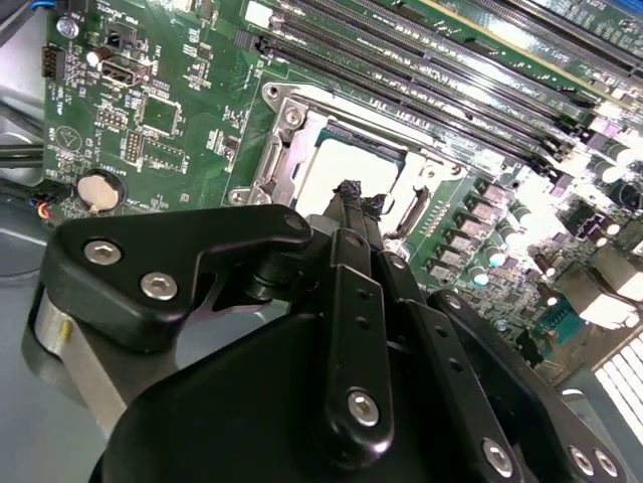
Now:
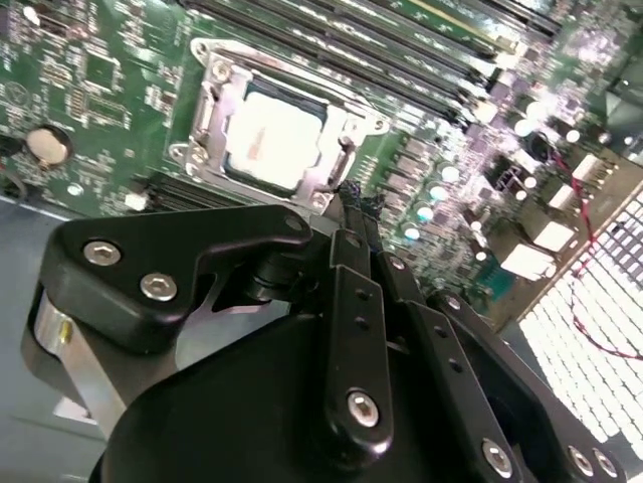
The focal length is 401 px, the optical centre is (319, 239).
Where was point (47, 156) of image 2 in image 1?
[97, 202]
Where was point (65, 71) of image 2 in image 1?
[122, 115]
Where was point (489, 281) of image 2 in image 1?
[555, 323]
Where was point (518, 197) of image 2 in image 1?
[599, 244]
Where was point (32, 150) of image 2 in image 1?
[81, 195]
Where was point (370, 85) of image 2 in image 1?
[451, 130]
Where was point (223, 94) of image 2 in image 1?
[294, 140]
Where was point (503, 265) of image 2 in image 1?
[582, 314]
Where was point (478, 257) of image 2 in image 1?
[549, 302]
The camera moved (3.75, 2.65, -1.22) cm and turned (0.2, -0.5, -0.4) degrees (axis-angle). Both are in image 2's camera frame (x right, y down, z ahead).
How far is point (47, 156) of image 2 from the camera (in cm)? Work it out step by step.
Same point in image 1: (97, 202)
Lens distortion: small
Without the rotation = (97, 202) rotated by (-0.2, 0.5, 0.4) degrees = (102, 202)
Shift in x = 102 − 47 = 55 px
Pixels from centre = 102 − 319 = -217 px
Depth = (focal length × move right − pixels from centre × move ahead) ÷ shift = (401 × 3.75 − (-217) × (-1.22)) ÷ 55 = (1503.75 − 264.74) ÷ 55 = 1239.01 ÷ 55 = 22.5 cm
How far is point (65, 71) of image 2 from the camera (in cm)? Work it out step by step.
Same point in image 1: (122, 115)
Lens distortion: small
Without the rotation = (122, 115) rotated by (-0.2, 0.5, 0.4) degrees = (127, 116)
Shift in x = 127 − 65 = 62 px
Pixels from centre = 127 − 319 = -192 px
Depth = (focal length × move right − pixels from centre × move ahead) ÷ shift = (401 × 3.75 − (-192) × (-1.22)) ÷ 62 = (1503.75 − 234.24) ÷ 62 = 1269.51 ÷ 62 = 20.5 cm
